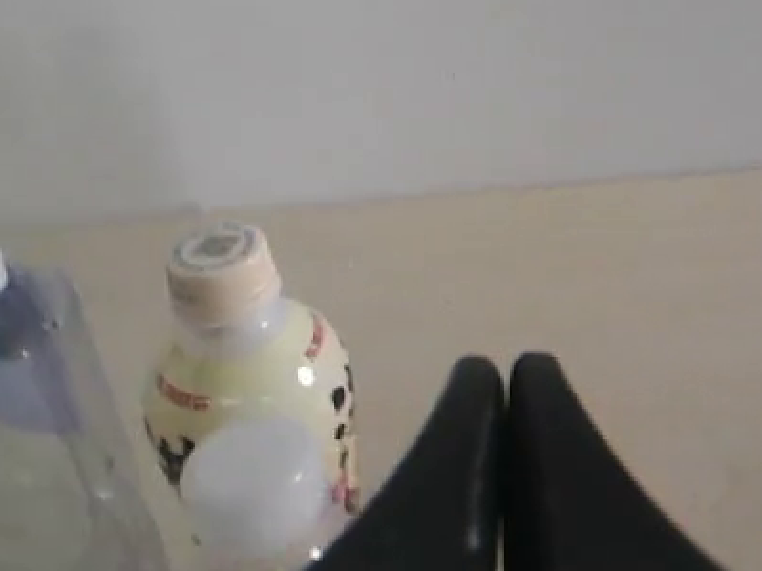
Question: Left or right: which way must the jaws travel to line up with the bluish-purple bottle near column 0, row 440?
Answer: left

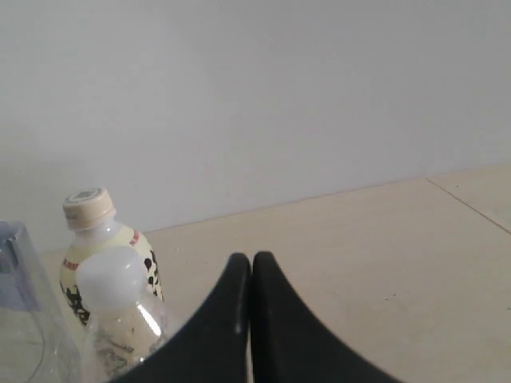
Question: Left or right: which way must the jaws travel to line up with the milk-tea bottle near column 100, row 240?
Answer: left

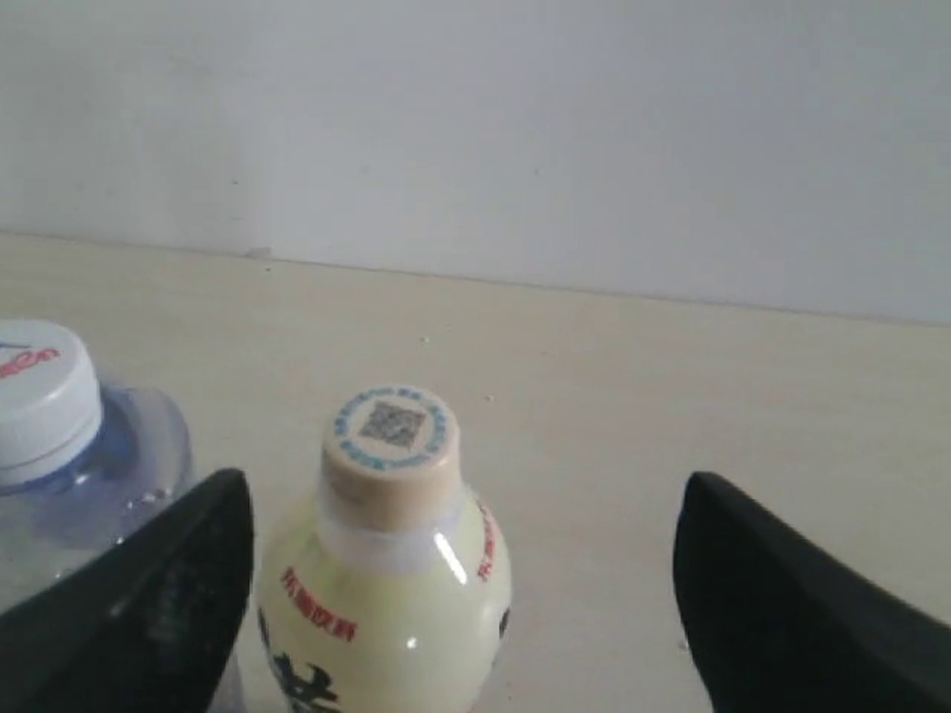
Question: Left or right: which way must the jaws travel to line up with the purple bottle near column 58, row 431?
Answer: left

